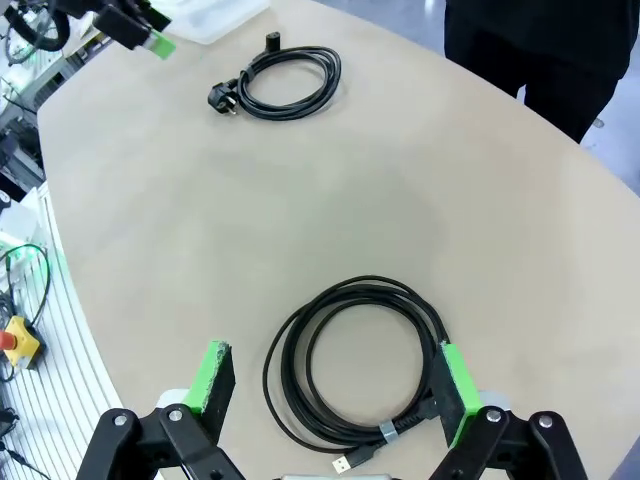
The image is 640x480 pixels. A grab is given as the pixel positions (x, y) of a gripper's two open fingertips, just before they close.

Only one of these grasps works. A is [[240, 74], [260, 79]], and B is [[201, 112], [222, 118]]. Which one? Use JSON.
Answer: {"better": "A", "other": "slips"}

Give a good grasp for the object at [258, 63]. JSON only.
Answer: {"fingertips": [[250, 124], [269, 99]]}

